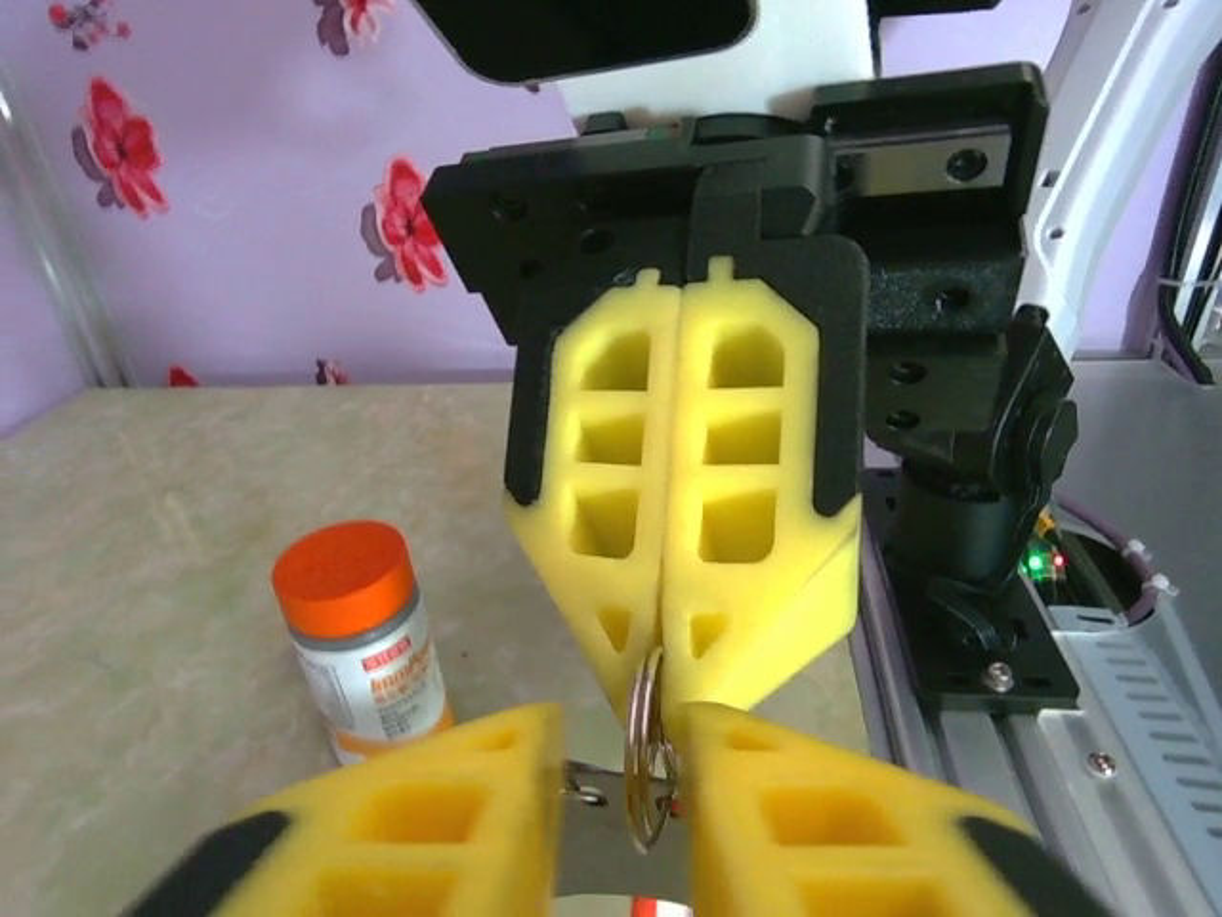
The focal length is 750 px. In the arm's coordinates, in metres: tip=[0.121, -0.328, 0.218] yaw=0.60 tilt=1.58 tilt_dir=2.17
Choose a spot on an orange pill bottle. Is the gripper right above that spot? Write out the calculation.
Orange pill bottle: pixel (365, 640)
Spot straight below the gripper: (620, 695)
Offset right in the picture ≈ -0.107 m
Offset up in the picture ≈ 0.145 m
Picture right, in the arm's axes = (cos(yaw), sin(yaw)) = (cos(0.60), sin(0.60)) = (0.825, 0.565)
Picture up, in the arm's axes = (-sin(yaw), cos(yaw)) = (-0.565, 0.825)
Move = offset right · picture right + offset up · picture up = -0.107 · (0.825, 0.565) + 0.145 · (-0.565, 0.825) = (-0.170, 0.059) m
Goal = tip + move = (0.121, -0.328) + (-0.170, 0.059) = (-0.049, -0.269) m
Length of the move = √((-0.170)² + 0.059²) = 0.180 m
Lined up (within 0.02 m)? 0.180 ≥ 0.02, so no
